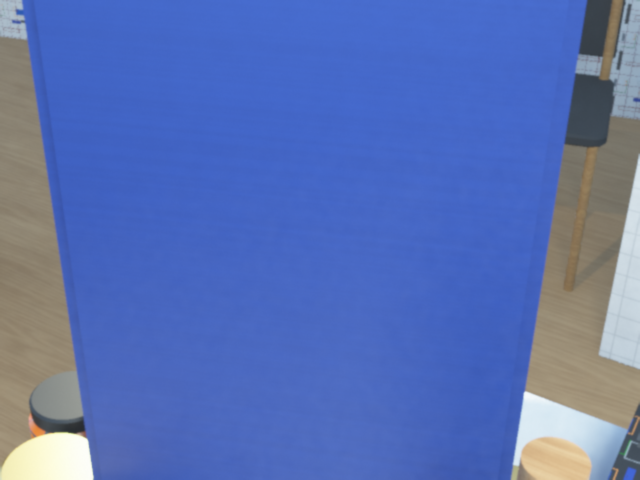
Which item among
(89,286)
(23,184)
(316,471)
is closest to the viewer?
(89,286)

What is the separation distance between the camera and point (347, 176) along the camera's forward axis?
1.642ft

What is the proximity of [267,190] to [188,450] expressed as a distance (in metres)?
0.200

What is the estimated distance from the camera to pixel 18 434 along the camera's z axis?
2165mm

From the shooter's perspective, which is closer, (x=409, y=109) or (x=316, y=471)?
(x=409, y=109)

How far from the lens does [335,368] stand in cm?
56.6

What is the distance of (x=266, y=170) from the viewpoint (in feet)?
1.663

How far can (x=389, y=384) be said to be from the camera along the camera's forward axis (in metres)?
0.565

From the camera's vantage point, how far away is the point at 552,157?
479mm

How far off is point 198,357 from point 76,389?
20.9 cm

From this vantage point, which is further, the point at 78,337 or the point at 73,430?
the point at 73,430

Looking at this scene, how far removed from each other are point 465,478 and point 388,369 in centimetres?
9.1

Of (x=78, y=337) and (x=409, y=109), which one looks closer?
(x=409, y=109)

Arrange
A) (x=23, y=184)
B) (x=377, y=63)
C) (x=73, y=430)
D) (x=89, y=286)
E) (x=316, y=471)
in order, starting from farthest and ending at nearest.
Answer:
1. (x=23, y=184)
2. (x=73, y=430)
3. (x=316, y=471)
4. (x=89, y=286)
5. (x=377, y=63)

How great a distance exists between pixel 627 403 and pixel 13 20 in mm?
3074

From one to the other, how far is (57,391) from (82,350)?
16.6 centimetres

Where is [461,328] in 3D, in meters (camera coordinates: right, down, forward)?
(0.077, 0.048, 0.537)

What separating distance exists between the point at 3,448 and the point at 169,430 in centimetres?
165.6

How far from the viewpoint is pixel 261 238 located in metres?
0.529

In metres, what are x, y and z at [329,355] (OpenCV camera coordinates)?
(0.005, 0.066, 0.562)

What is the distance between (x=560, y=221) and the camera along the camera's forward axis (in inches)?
117.32

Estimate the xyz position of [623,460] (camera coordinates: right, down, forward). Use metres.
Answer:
(0.220, 0.160, 0.718)

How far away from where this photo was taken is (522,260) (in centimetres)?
50.8
